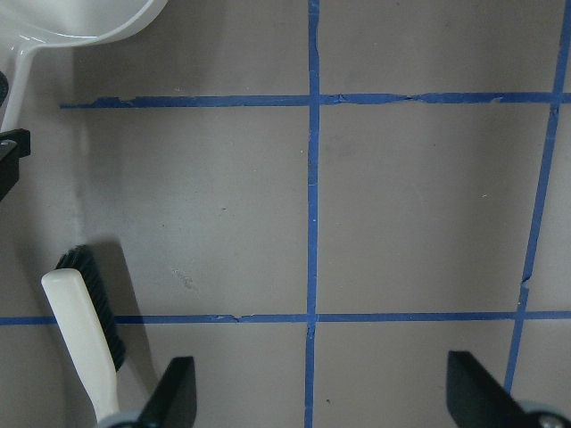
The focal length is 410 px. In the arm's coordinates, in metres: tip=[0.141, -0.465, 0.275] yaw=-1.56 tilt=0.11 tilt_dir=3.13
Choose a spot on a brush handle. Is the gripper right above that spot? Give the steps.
Brush handle: at (64, 285)
Going straight down, the gripper lands at: (299, 210)
Gap right in the picture ≈ -0.228 m
Gap up in the picture ≈ -0.059 m
Picture right, in the arm's axes = (cos(yaw), sin(yaw)) = (cos(-1.56), sin(-1.56)) = (0.011, -1.000)
Picture up, in the arm's axes = (-sin(yaw), cos(yaw)) = (1.000, 0.011)
Move = gap right × picture right + gap up × picture up = -0.228 × (0.011, -1.000) + (-0.059) × (1.000, 0.011) = (-0.062, 0.227) m
New position = tip + move = (0.141, -0.465) + (-0.062, 0.227) = (0.079, -0.238) m
Length of the move = √((-0.062)² + 0.227²) = 0.235 m
Lined up (within 0.02 m)? 0.235 ≥ 0.02, so no
